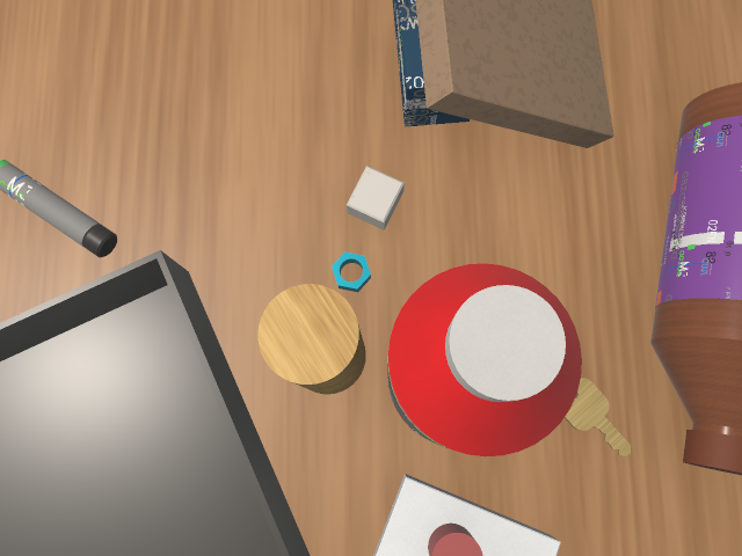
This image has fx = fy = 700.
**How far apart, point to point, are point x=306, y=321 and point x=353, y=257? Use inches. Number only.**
3.3

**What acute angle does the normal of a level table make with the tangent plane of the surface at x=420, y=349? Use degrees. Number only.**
32

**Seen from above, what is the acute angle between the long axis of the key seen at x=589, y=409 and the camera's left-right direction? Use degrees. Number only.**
50

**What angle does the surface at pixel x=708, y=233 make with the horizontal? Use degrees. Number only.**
51

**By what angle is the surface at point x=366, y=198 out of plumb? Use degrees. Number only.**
90

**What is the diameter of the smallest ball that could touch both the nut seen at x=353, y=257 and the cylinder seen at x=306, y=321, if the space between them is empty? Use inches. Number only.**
0.6

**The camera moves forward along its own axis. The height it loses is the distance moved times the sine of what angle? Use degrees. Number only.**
78

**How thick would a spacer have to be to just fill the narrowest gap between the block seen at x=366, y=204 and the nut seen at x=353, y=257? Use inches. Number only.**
0.7

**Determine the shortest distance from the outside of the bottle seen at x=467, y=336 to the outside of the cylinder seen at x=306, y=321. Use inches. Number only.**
0.4

